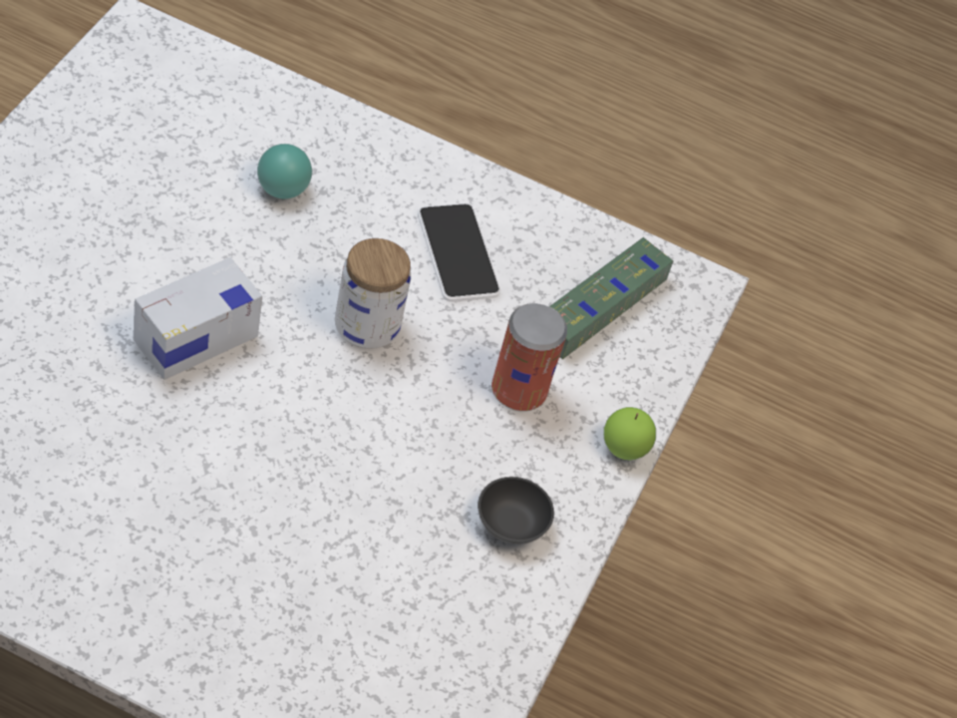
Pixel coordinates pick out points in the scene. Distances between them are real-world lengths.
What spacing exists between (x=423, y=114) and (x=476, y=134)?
10.3 cm

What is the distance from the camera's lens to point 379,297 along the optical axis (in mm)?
2111

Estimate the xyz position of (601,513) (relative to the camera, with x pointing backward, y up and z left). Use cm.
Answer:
(-209.8, -17.0, -13.6)

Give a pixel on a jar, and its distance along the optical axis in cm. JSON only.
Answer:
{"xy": [373, 293], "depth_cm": 211.0}

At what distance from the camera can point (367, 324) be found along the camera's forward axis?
84.51 inches

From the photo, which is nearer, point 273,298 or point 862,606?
point 273,298

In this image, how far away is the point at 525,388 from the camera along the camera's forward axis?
2128mm

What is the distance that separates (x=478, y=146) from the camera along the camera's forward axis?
3.42 meters

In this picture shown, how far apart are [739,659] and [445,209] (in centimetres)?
92.4

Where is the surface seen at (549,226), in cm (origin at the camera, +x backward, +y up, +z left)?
(-235.2, 16.4, -8.8)

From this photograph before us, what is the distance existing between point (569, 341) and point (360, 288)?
0.26 meters

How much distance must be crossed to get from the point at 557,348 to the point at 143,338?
46.1 cm

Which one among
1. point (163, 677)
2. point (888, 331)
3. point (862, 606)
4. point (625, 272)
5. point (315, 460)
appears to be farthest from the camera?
point (888, 331)

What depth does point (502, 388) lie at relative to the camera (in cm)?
214.5

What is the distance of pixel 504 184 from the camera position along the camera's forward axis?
93.84 inches

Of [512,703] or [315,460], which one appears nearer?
[512,703]

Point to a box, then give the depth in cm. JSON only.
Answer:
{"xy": [611, 292], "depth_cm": 225.1}

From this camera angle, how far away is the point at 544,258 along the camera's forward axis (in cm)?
231.8

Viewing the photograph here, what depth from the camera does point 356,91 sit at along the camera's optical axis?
136.11 inches
